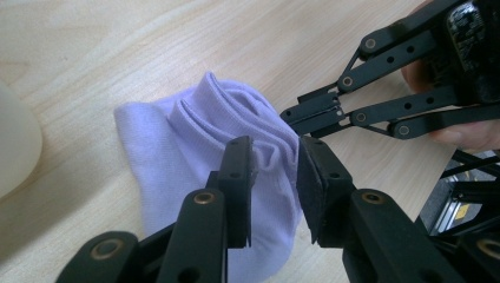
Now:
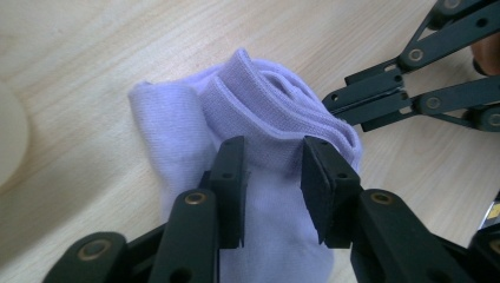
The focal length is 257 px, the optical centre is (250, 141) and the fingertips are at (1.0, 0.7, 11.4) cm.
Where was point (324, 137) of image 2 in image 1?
[275, 145]
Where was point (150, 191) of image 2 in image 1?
[139, 189]
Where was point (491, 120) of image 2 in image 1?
[400, 131]
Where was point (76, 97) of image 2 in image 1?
[79, 112]
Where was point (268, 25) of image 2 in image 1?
[239, 51]
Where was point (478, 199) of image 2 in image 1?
[416, 195]
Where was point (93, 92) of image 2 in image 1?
[93, 108]
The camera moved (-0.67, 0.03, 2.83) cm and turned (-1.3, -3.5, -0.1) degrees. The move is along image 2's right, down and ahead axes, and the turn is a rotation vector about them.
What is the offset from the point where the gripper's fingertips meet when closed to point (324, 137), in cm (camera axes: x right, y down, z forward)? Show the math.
Match in image 1: (275, 145)
Lens distortion: small
Without the rotation = (275, 145) rotated by (1.3, 3.5, 0.1) degrees = (291, 139)
Disparity in x = 291 - 324 = -33 px
Pixels from centre = 291 - 250 = 41 px
Depth = (focal length × move right - pixels from centre × move ahead) / disparity = (257 × (-0.67) - 41 × 2.83) / (-33) = (-172.19 - 116.03) / (-33) = -288.22 / (-33) = 8.7 cm
Right of the camera = (x - centre x) × depth / focal length = (324 - 250) × 8.7 / 257 = 2.5 cm
Down from the camera = (y - centre y) × depth / focal length = (137 - 141) × 8.7 / 257 = -0.1 cm
Offset = (right, down, depth) - fingertips = (2.5, -0.1, 8.7) - (1.0, 0.7, 11.4) = (1.5, -0.8, -2.7) cm
Would the fingertips close on that exact spot? maybe
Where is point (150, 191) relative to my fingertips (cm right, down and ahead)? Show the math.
Match in image 1: (139, 189)
Lens distortion: small
Without the rotation = (139, 189) rotated by (1.3, 3.5, 0.1) degrees = (157, 182)
Disparity in y = 182 - 191 = -9 px, too small to triangulate
Estimated depth ≈ 10.8 cm
Right of the camera = (x - centre x) × depth / focal length = (150 - 250) × 10.8 / 257 = -4.2 cm
Down from the camera = (y - centre y) × depth / focal length = (191 - 141) × 10.8 / 257 = 2.1 cm
Offset = (right, down, depth) - fingertips = (-4.2, 2.1, 10.8) - (1.0, 0.7, 11.4) = (-5.2, 1.4, -0.6) cm
Would the fingertips close on that exact spot? no
